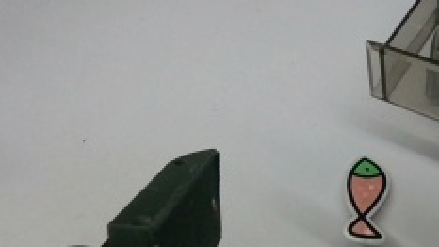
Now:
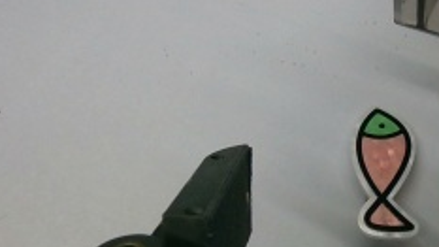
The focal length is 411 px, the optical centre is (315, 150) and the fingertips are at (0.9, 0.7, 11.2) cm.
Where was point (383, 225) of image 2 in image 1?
[361, 234]
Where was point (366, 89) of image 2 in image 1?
[358, 144]
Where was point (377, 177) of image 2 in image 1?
[359, 202]
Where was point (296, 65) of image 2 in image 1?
[309, 123]
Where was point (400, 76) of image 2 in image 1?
[383, 136]
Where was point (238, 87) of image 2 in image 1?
[265, 135]
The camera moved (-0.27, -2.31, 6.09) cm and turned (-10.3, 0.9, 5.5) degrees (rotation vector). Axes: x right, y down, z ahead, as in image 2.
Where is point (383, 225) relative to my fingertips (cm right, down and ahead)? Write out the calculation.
Same point in image 1: (361, 234)
Lens distortion: small
With the camera's turn undone = (361, 234) rotated by (10.3, -0.9, -5.5) degrees = (358, 155)
Shift in y = 155 - 225 = -70 px
Pixels from centre = 155 - 150 = 5 px
Depth = (focal length * move down - pixels from centre * move ahead) / shift = (411 * (-2.31) - 5 * 6.09) / (-70) = (-949.41 - 30.45) / (-70) = -979.86 / (-70) = 14.0 cm
Right of the camera = (x - centre x) * depth / focal length = (383 - 315) * 14.0 / 411 = 2.3 cm
Down from the camera = (y - centre y) * depth / focal length = (225 - 150) * 14.0 / 411 = 2.6 cm
Offset = (right, down, depth) - fingertips = (2.3, 2.6, 14.0) - (0.9, 0.7, 11.2) = (1.4, 1.9, 2.8) cm
Between the fingers? no
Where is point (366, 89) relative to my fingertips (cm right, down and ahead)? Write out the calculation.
Same point in image 1: (358, 144)
Lens distortion: small
With the camera's turn undone = (358, 144) rotated by (10.3, -0.9, -5.5) degrees = (348, 65)
Shift in y = 65 - 89 = -24 px
Pixels from centre = 65 - 150 = -85 px
Depth = (focal length * move down - pixels from centre * move ahead) / shift = (411 * (-2.31) - (-85) * 6.09) / (-24) = (-949.41 - (-517.65)) / (-24) = -431.76 / (-24) = 18.0 cm
Right of the camera = (x - centre x) * depth / focal length = (366 - 315) * 18.0 / 411 = 2.2 cm
Down from the camera = (y - centre y) * depth / focal length = (89 - 150) * 18.0 / 411 = -2.7 cm
Offset = (right, down, depth) - fingertips = (2.2, -2.7, 18.0) - (0.9, 0.7, 11.2) = (1.3, -3.4, 6.8) cm
Between the fingers? no
